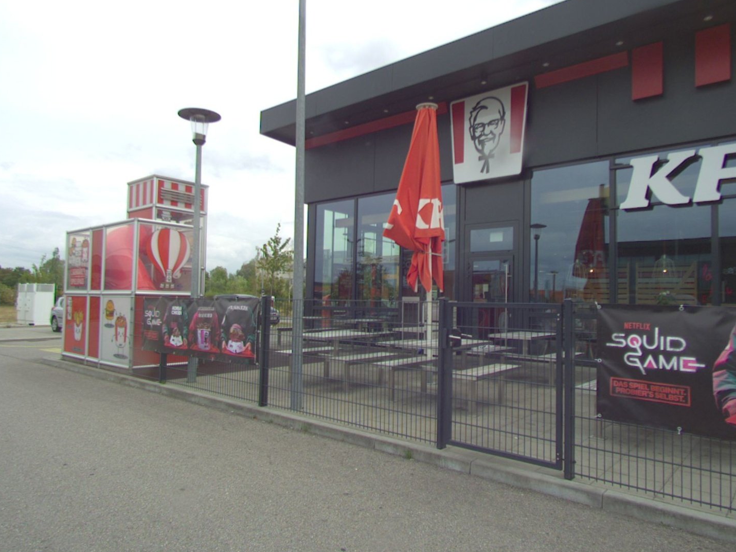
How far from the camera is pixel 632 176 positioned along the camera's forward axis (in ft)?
31.3

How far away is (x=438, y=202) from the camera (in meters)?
7.82

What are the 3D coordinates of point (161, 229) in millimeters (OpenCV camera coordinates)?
(-4328, -949, 10740)

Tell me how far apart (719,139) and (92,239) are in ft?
37.1

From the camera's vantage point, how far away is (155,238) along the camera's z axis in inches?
417

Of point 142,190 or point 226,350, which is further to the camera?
point 142,190

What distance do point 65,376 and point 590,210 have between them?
12969mm

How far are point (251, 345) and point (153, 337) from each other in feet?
7.92

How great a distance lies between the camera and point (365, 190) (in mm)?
13988

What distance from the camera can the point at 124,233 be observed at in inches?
406

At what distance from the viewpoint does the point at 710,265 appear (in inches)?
351

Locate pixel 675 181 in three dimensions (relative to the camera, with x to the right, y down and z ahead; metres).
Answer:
(5.68, -1.69, 9.51)

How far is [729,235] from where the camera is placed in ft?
28.8

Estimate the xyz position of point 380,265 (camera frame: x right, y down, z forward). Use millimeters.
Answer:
(893, -743, 36447)

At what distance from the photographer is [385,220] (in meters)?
7.72

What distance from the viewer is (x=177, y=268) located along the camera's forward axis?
29.6ft

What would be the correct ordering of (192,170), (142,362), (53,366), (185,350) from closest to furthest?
(185,350) → (192,170) → (142,362) → (53,366)

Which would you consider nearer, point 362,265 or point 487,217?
point 487,217

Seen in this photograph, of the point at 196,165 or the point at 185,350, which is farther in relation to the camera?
the point at 196,165

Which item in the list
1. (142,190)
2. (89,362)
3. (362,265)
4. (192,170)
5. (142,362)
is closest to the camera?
(192,170)

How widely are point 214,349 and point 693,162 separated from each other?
8712mm

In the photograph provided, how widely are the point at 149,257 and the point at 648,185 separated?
8.95 m

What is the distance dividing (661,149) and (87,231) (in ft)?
35.5
